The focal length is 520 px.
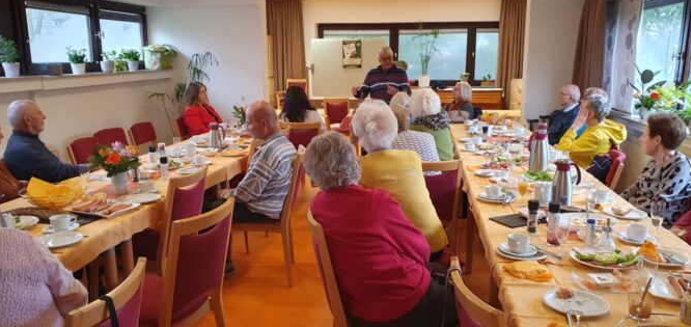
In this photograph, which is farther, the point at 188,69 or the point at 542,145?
the point at 188,69

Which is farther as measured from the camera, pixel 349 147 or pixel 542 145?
pixel 542 145

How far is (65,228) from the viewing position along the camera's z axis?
225 centimetres

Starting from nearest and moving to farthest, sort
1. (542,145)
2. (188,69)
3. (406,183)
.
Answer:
(406,183), (542,145), (188,69)

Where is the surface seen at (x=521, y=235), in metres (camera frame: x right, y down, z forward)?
(0.68, 0.28, 2.02)

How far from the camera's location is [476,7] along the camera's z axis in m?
9.32

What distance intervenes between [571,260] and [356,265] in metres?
0.78

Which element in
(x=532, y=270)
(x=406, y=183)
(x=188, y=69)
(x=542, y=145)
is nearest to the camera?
(x=532, y=270)

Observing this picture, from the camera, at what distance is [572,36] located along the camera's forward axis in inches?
246

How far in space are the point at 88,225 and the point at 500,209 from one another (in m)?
1.92

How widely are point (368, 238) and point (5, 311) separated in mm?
1099

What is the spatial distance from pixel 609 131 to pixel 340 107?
402 cm

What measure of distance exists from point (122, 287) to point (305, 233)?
2963 millimetres

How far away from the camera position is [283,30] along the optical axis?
9.45 m

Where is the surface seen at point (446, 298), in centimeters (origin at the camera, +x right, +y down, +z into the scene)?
(39, 51, 198)

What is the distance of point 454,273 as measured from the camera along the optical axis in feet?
4.89

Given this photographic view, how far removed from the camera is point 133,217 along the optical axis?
250 cm

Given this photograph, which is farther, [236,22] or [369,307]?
[236,22]

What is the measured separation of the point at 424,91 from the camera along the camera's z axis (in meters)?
3.98

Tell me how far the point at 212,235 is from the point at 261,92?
511cm

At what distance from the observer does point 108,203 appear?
103 inches

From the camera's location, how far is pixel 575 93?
16.3 feet

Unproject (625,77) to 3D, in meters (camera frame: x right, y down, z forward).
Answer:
(3.07, -0.95, 5.72)
